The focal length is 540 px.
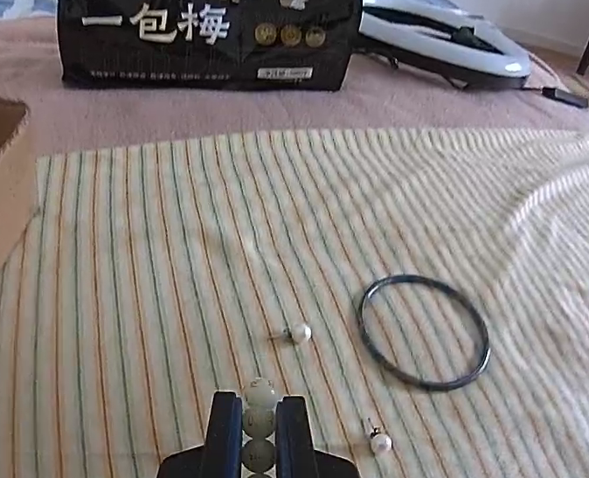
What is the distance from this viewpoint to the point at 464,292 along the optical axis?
0.29 m

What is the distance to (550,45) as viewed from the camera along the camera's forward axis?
201.0 centimetres

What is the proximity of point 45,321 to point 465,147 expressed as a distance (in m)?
0.34

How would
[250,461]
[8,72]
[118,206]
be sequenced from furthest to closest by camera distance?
[8,72] → [118,206] → [250,461]

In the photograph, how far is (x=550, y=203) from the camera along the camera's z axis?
386mm

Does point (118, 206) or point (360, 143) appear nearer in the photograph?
point (118, 206)

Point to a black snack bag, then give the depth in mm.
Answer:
(210, 3), 383 mm

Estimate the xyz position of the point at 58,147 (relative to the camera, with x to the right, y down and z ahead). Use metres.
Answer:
(-0.152, -0.062, 0.324)

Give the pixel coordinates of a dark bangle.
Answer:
(424, 335)

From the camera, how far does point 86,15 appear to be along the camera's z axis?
1.159 ft

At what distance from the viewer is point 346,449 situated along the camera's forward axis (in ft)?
0.68

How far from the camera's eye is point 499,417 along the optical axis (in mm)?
231

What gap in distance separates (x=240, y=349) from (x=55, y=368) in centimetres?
8.1

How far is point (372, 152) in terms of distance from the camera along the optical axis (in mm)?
382

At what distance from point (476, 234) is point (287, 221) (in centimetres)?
12.1

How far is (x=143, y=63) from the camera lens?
388 millimetres

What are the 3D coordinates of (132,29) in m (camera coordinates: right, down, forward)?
(-0.118, -0.158, 0.370)

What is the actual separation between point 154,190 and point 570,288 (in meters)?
0.26

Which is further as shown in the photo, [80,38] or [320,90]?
[320,90]
